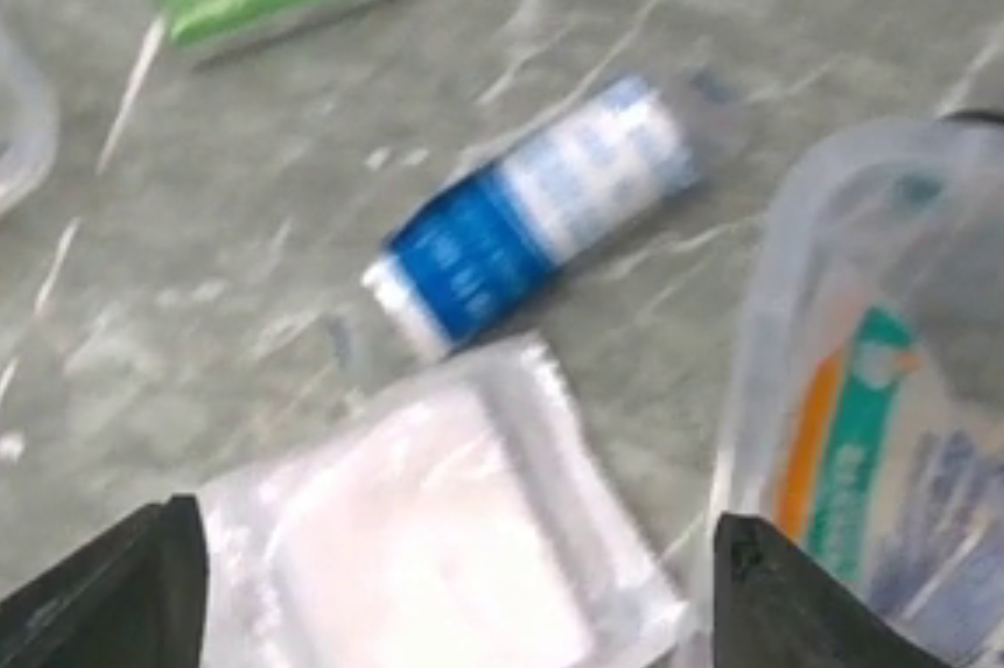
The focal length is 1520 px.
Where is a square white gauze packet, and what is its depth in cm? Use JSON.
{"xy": [442, 599], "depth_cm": 36.9}
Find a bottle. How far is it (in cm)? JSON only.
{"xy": [638, 145], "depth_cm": 36.4}
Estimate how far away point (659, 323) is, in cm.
38.9
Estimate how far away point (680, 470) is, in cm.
38.3
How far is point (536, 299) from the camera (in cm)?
39.2
